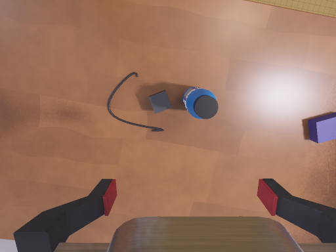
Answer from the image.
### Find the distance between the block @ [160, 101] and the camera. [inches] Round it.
12 in.

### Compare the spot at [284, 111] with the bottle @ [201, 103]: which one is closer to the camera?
The bottle @ [201, 103].

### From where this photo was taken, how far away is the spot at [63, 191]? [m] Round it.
0.38 m.

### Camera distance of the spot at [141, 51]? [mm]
322 mm.

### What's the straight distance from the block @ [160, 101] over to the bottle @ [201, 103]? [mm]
89 mm.

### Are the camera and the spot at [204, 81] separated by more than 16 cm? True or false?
True.

